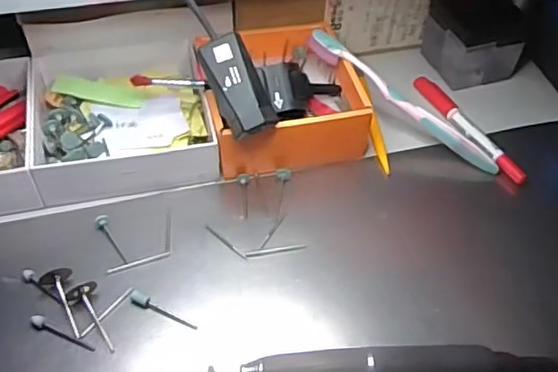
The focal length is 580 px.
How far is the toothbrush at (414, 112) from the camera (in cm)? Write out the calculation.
Opposite edges: (310, 35), (495, 174)
Actual span parallel to the image plane ≈ 18.9 cm
Apparent span = sqrt((495 - 310)^2 + (174 - 35)^2) = 231 px
Distance from the camera = focal length * actual span / apparent span = 580 * 18.9 / 231 = 47.5 cm
